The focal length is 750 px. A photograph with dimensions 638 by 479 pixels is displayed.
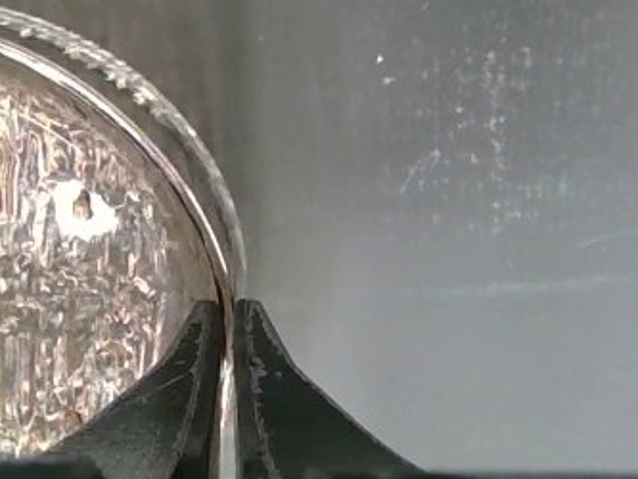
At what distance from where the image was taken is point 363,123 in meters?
0.171

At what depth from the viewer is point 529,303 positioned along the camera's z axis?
0.642 feet

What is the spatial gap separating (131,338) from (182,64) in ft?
0.210

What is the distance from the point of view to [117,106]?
0.150m

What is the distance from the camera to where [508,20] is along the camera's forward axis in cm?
16.2

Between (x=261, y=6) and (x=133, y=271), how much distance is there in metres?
0.064

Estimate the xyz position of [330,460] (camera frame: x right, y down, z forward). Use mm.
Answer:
(1, 22, 76)

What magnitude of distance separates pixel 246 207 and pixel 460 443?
94 millimetres

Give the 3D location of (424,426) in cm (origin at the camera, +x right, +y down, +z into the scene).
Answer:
(2.9, 5.2, 21.3)

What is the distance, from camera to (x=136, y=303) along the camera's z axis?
169 mm

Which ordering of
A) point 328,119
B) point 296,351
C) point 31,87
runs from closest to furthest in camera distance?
point 31,87
point 328,119
point 296,351

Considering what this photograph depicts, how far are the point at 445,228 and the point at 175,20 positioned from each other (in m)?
0.080

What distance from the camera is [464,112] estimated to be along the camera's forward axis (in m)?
0.171

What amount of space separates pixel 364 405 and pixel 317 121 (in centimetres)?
8.3

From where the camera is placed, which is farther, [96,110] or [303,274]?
[303,274]

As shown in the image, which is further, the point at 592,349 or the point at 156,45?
the point at 592,349

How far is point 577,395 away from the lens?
0.210 meters

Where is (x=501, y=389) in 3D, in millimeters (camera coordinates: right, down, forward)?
(48, 40, 208)

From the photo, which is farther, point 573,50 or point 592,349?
point 592,349

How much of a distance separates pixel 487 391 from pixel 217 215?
0.302 feet

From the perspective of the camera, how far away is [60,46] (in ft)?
0.494

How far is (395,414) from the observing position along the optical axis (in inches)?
8.31

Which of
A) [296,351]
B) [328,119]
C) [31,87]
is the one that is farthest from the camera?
[296,351]
